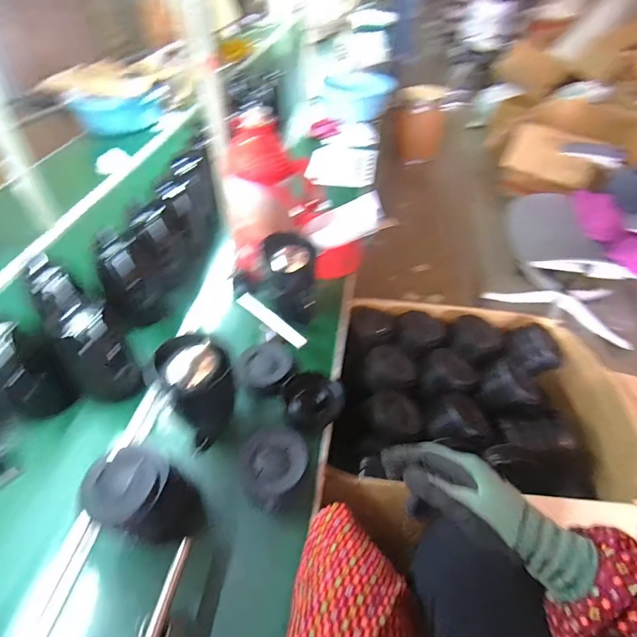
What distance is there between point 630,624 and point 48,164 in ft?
6.601

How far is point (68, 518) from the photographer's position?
0.669 metres

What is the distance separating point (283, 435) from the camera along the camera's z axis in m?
0.681

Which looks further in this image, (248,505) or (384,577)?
(248,505)

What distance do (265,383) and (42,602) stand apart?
46.0cm

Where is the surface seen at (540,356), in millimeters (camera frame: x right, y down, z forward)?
(533, 91, 946)

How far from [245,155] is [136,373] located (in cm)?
51.4

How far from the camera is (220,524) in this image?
0.639 m

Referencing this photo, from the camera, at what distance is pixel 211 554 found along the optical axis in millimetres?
613

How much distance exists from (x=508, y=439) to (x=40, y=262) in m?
1.039

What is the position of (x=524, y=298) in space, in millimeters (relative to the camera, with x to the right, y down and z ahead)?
(1082, -106, 2065)

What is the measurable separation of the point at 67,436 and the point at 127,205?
53.2 centimetres

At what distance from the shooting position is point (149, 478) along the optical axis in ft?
1.841

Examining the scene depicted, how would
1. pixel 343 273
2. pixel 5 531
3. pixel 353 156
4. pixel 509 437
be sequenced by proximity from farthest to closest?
pixel 353 156, pixel 343 273, pixel 509 437, pixel 5 531

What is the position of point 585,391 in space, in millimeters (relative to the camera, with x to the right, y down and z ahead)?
(633, 173, 936)

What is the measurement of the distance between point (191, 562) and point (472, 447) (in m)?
0.548

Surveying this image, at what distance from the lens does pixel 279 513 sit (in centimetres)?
64.5

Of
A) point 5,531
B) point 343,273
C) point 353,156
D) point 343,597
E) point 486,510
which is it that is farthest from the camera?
point 353,156

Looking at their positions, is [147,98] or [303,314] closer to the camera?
[303,314]

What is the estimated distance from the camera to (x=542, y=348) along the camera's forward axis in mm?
947

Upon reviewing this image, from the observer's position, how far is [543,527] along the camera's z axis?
1.113ft

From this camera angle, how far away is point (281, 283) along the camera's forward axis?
2.854 ft
